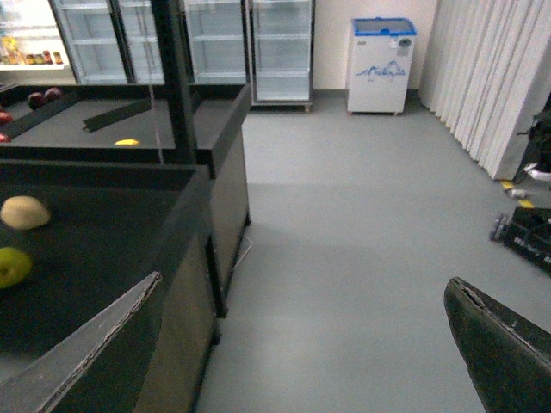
- What distance separates point [141, 381] from the camera, in mm?
- 87 mm, roughly.
- Checking: how far is point [161, 51] from my camera right now, in mm?
- 807 mm.
- How far does point [137, 354] lie from the point of view of this shot, in mm?
- Point [137, 354] sits about 83 mm away.
- How far away does point [133, 348] sit from the point where this was shot, in mm?
- Looks like 82 mm.
- So how far away from us is point [489, 381] in this picture, in mm?
- It's about 82 mm away.
